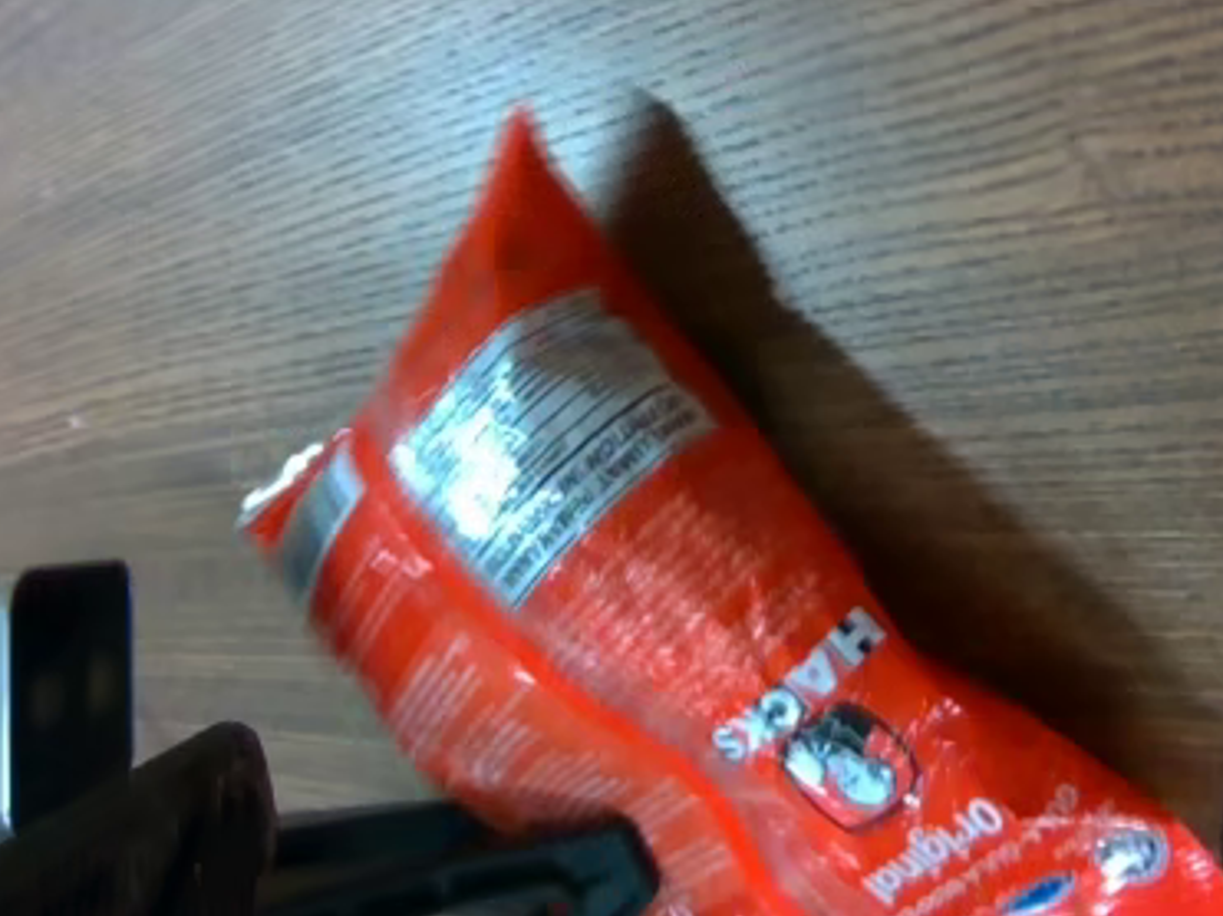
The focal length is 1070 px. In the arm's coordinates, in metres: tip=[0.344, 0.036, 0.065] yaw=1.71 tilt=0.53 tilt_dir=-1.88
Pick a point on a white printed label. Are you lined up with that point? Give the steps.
White printed label: pixel (565, 416)
Spot straight below the gripper: (988, 529)
Error right in the image ≈ -0.054 m
Error up in the image ≈ 0.018 m
Image right, in the arm's axes = (cos(yaw), sin(yaw)) = (cos(1.71), sin(1.71)) = (-0.139, 0.990)
Image up, in the arm's axes = (-sin(yaw), cos(yaw)) = (-0.990, -0.139)
Move = error right · image right + error up · image up = -0.054 · (-0.139, 0.990) + 0.018 · (-0.990, -0.139) = (-0.010, -0.056) m
Target = tip + move = (0.344, 0.036) + (-0.010, -0.056) = (0.334, -0.020) m
Distance to move = √((-0.010)² + (-0.056)²) = 0.057 m
Lined up (within 0.02 m)? 0.057 ≥ 0.02, so no
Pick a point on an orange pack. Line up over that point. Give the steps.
Orange pack: pixel (601, 617)
Spot straight below the gripper: (988, 529)
Error right in the image ≈ -0.046 m
Error up in the image ≈ -0.011 m
Image right, in the arm's axes = (cos(yaw), sin(yaw)) = (cos(1.71), sin(1.71)) = (-0.139, 0.990)
Image up, in the arm's axes = (-sin(yaw), cos(yaw)) = (-0.990, -0.139)
Move = error right · image right + error up · image up = -0.046 · (-0.139, 0.990) + (-0.011) · (-0.990, -0.139) = (0.017, -0.044) m
Target = tip + move = (0.344, 0.036) + (0.017, -0.044) = (0.361, -0.008) m
Distance to move = √(0.017² + (-0.044)²) = 0.047 m
Lined up before the move (within 0.02 m)? 0.047 ≥ 0.02, so no
